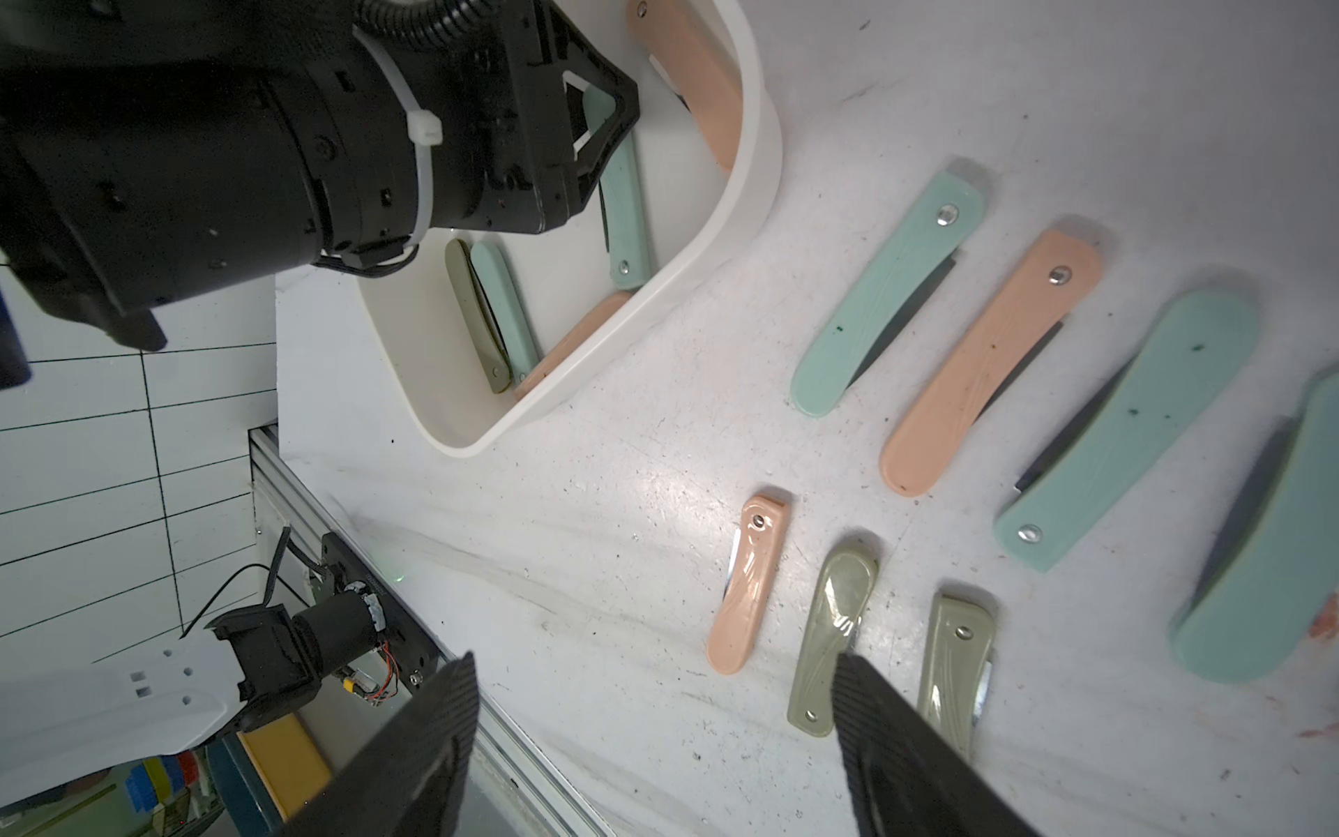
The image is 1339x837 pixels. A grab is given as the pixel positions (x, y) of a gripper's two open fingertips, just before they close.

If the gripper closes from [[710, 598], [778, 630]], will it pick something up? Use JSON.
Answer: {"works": true}

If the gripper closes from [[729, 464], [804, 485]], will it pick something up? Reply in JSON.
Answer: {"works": false, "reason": "misses"}

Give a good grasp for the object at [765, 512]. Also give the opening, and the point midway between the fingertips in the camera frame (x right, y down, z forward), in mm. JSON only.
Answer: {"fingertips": [[711, 566], [791, 606]], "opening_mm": 44, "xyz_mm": [52, 81, 244]}

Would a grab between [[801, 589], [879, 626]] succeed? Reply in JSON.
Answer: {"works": true}

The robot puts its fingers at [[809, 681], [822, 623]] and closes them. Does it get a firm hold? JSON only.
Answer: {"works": false, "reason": "too_narrow"}

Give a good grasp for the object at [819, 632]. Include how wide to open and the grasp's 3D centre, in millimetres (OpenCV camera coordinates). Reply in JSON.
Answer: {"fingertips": [[785, 633], [849, 673]], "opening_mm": 32, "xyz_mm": [82, 107, 230]}

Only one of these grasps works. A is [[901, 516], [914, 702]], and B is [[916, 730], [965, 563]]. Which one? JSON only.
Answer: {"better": "B", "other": "slips"}

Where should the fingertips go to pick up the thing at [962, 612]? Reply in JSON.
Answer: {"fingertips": [[941, 753], [968, 568]]}

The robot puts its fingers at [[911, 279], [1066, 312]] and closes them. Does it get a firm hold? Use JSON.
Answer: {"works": false, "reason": "blocked"}

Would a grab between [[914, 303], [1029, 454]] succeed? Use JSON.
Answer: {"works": false, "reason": "blocked"}

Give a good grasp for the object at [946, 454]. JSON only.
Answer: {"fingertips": [[913, 343], [1043, 409]]}

